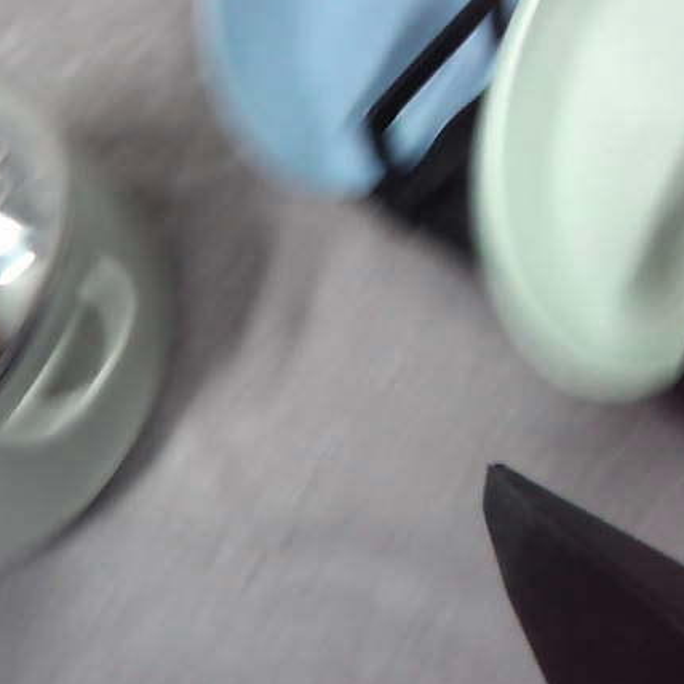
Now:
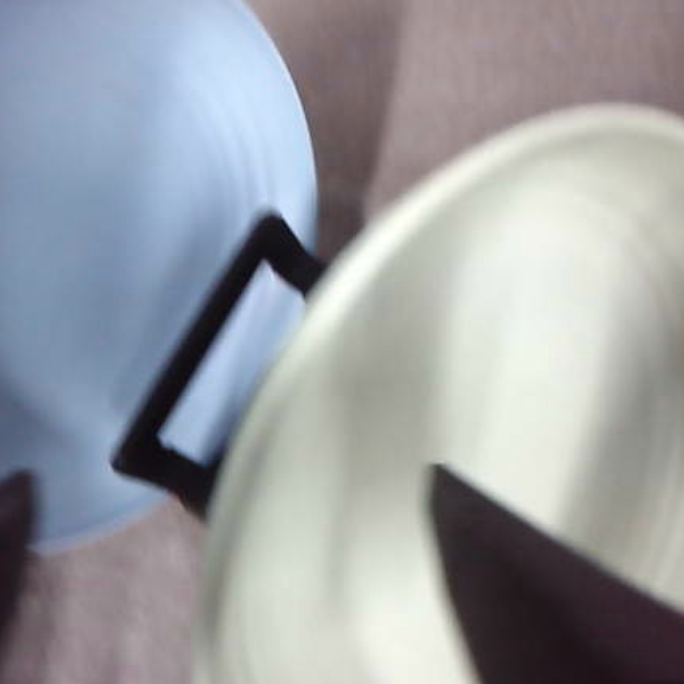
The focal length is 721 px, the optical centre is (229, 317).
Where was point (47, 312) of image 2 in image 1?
[330, 32]
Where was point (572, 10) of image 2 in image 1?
out of view
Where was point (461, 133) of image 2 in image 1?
out of view
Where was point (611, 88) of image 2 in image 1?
out of view
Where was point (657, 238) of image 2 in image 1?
out of view
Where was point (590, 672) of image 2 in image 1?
on the gripper
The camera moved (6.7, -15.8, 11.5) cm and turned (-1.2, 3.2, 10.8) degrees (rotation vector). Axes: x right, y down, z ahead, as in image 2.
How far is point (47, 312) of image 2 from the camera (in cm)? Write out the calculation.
Same point in image 1: (330, 32)
Lens distortion: small
Corrected for the turn = (330, 32) rotated by (1.2, -3.2, -10.8) degrees = (233, 5)
Parallax in y = 5 − 312 = -307 px
Pixels from centre = 5 − 317 = -312 px
Depth = (focal length × move down − pixels from centre × move ahead) ÷ parallax = (721 × (-15.8) − (-312) × 11.5) ÷ (-307) = (-11391.8 − (-3588)) ÷ (-307) = -7803.8 ÷ (-307) = 25.4 cm
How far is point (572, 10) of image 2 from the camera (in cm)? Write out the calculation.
Same point in image 1: out of view, so can't triangulate
Estimated depth ≈ 32.0 cm
